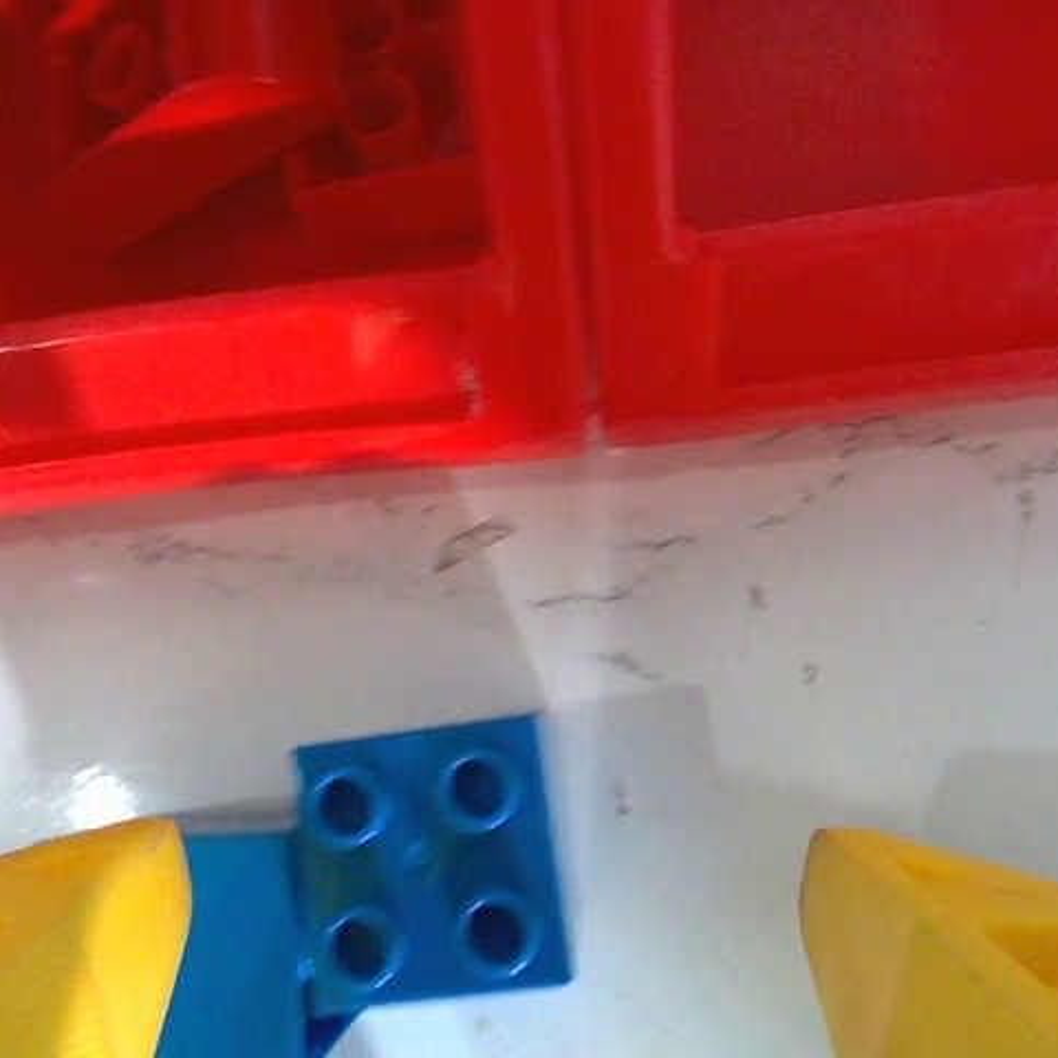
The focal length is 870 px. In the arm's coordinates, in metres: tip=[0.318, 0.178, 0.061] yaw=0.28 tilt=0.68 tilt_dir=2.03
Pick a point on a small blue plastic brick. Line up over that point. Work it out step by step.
Small blue plastic brick: at (426, 869)
Going straight down, the gripper lands at: (507, 861)
Gap right in the picture ≈ -0.009 m
Gap up in the picture ≈ -0.001 m
Picture right, in the arm's axes = (cos(yaw), sin(yaw)) = (cos(0.28), sin(0.28)) = (0.961, 0.276)
Picture up, in the arm's axes = (-sin(yaw), cos(yaw)) = (-0.276, 0.961)
Move = gap right × picture right + gap up × picture up = -0.009 × (0.961, 0.276) + (-0.001) × (-0.276, 0.961) = (-0.008, -0.003) m
Goal = tip + move = (0.318, 0.178) + (-0.008, -0.003) = (0.310, 0.175) m
Distance to move = √((-0.008)² + (-0.003)²) = 0.009 m
Lined up already (within 0.02 m)? 0.009 < 0.02, so yes
